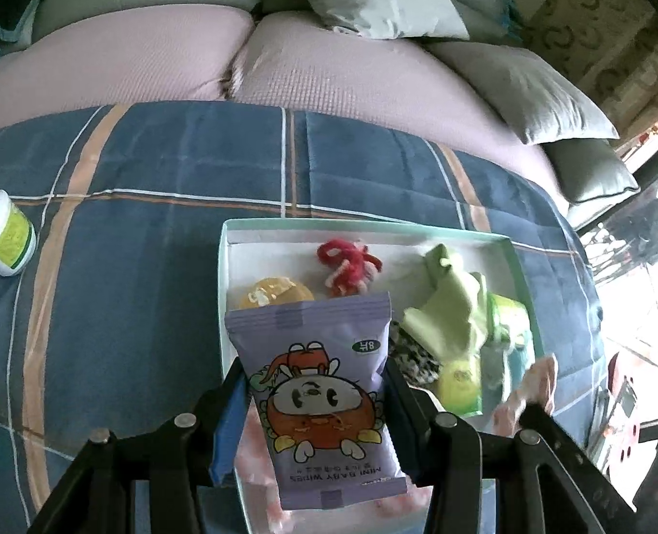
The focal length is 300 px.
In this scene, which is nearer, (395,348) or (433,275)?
(395,348)

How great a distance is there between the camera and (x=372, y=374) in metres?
0.10

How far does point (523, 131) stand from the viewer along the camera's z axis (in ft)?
1.47

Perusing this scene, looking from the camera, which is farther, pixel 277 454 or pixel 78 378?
pixel 78 378

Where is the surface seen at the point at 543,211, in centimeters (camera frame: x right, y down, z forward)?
(35.1, -9.7, 38.5)

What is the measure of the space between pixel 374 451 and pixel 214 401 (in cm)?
6.2

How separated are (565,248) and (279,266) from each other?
43.5 cm

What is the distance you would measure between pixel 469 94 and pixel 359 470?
2.236ft

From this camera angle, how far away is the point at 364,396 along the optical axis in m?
0.10

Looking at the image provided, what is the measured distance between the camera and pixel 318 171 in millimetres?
277

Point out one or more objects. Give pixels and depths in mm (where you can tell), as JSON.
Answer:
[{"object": "tray", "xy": [223, 294], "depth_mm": 182}, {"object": "blue checked blanket", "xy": [120, 246], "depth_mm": 190}, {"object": "pink mattress cover", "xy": [144, 64], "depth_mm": 313}, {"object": "green label", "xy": [13, 240]}]

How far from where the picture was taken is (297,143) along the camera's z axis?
28.9 centimetres

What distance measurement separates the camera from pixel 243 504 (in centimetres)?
12.3

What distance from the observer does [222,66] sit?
387mm

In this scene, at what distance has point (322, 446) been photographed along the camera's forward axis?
96mm

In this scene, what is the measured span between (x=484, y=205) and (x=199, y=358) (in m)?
0.36

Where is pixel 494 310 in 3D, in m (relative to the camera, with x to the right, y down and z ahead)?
(0.153, 0.037, 0.240)

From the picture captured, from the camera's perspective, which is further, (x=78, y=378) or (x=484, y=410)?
(x=484, y=410)
